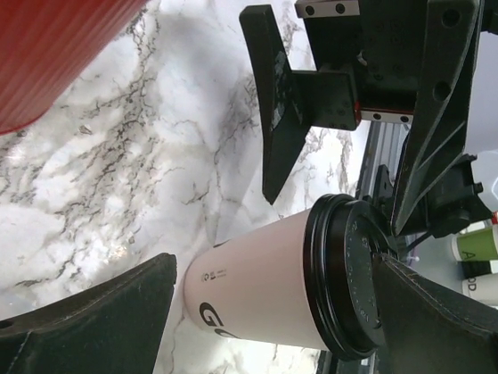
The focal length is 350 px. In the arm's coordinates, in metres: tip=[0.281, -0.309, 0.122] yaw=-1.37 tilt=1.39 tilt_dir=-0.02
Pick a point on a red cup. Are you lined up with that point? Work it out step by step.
Red cup: pixel (50, 37)
Where the gripper would land if it went straight down: (142, 295)
Offset right in the image: about -0.094 m
Offset up in the image: about 0.058 m
Image right, in the arm's axes = (cos(yaw), sin(yaw)) = (cos(-1.37), sin(-1.37)) = (0.199, -0.980)
Image up, in the arm's axes = (-sin(yaw), cos(yaw)) = (0.980, 0.199)
Move = offset right * image right + offset up * image up = -0.094 * (0.199, -0.980) + 0.058 * (0.980, 0.199) = (0.038, 0.104) m
New position = tip + move = (0.281, -0.309) + (0.038, 0.104) = (0.319, -0.205) m
Distance to move = sqrt(0.038^2 + 0.104^2) = 0.111 m
Lined up (within 0.02 m)? 0.111 >= 0.02, so no
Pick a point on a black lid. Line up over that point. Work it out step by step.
Black lid: pixel (343, 236)
Where the gripper would land if it went straight down: (142, 295)
Offset right in the image: about 0.030 m
Offset up in the image: about 0.015 m
Image right, in the arm's axes = (cos(yaw), sin(yaw)) = (cos(-1.37), sin(-1.37)) = (0.199, -0.980)
Image up, in the arm's axes = (-sin(yaw), cos(yaw)) = (0.980, 0.199)
Move = offset right * image right + offset up * image up = 0.030 * (0.199, -0.980) + 0.015 * (0.980, 0.199) = (0.021, -0.026) m
New position = tip + move = (0.281, -0.309) + (0.021, -0.026) = (0.302, -0.335) m
Distance to move = sqrt(0.021^2 + (-0.026)^2) = 0.033 m
Lined up already (within 0.02 m)? 0.033 >= 0.02, so no
